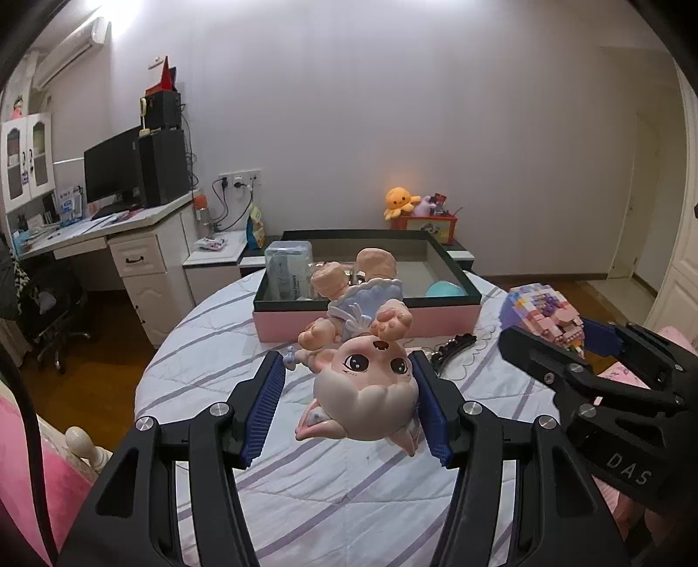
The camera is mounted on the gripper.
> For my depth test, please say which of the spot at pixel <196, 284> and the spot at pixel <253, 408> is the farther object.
The spot at pixel <196, 284>
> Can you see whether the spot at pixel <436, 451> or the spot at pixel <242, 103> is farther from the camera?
The spot at pixel <242, 103>
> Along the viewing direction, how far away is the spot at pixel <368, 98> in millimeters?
1131mm
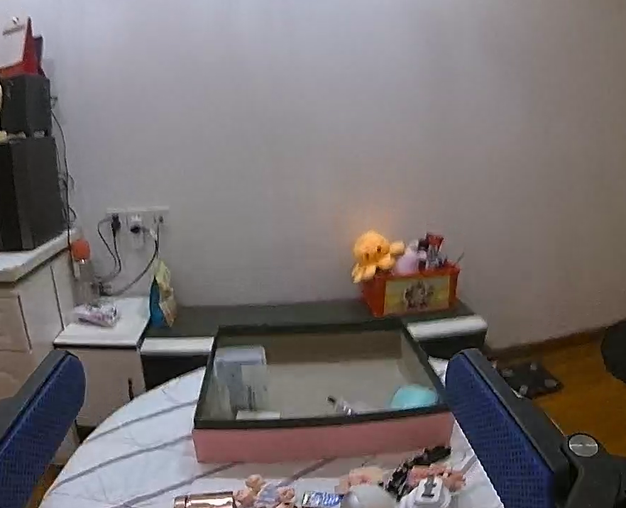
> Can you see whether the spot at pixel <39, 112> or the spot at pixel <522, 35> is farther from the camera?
The spot at pixel <522, 35>
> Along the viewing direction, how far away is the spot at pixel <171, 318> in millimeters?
1443mm
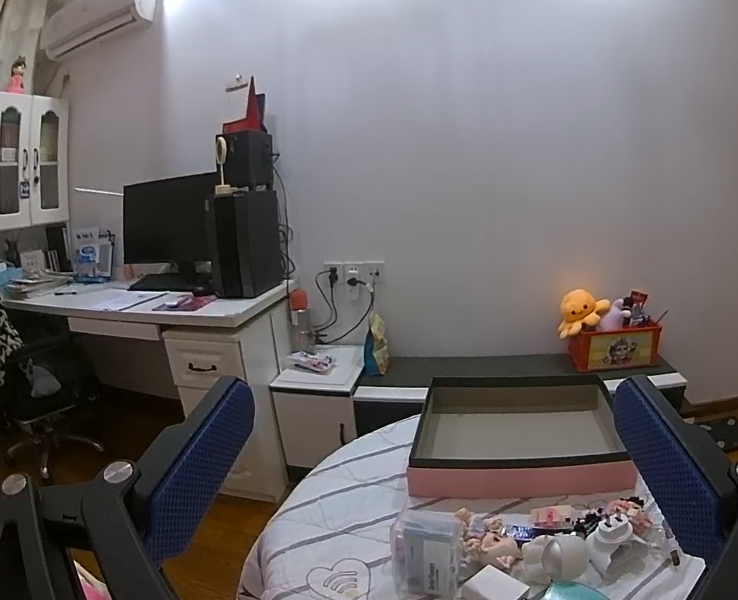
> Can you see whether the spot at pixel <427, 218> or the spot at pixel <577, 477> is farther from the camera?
The spot at pixel <427, 218>
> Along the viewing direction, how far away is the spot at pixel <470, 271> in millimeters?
1594mm
